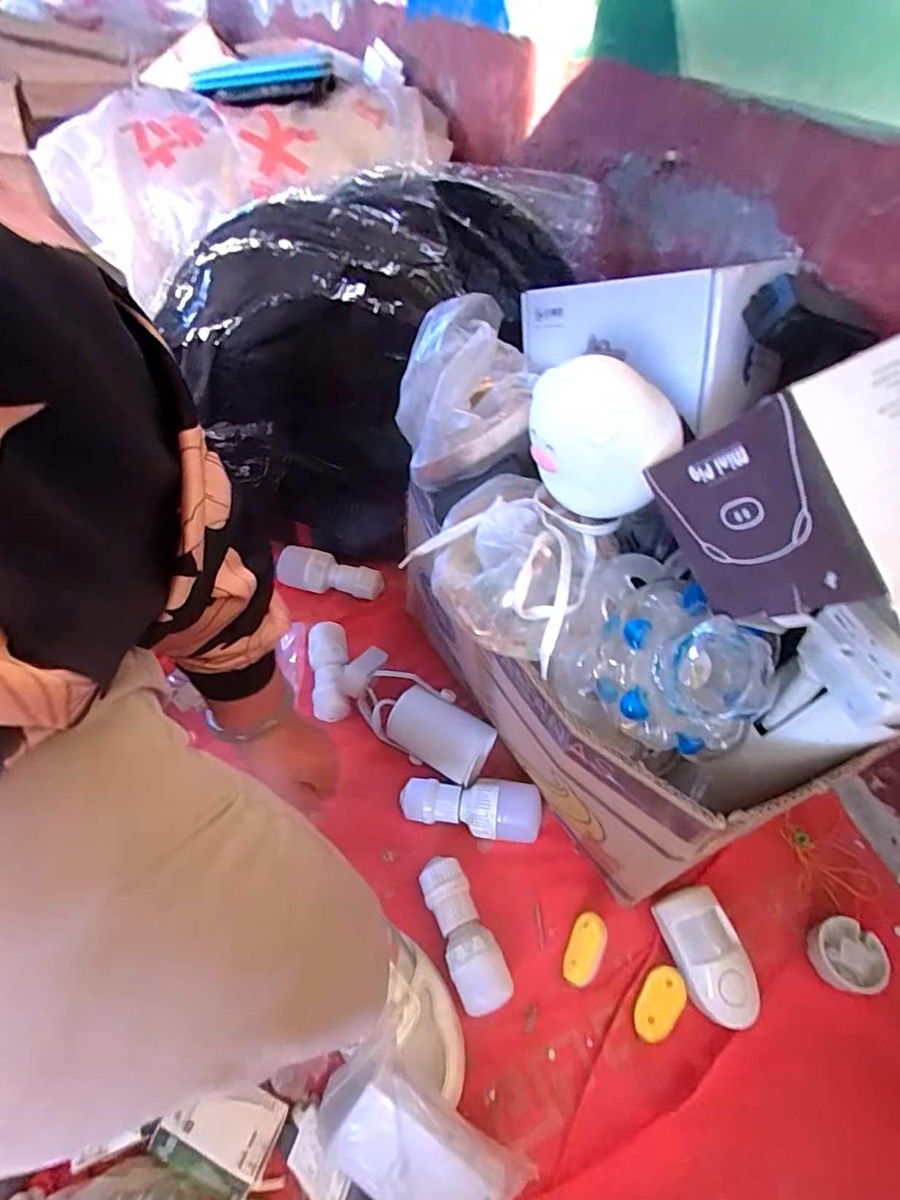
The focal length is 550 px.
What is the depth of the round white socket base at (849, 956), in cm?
50.2
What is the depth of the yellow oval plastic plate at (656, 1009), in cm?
48.1
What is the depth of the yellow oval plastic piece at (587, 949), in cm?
51.2
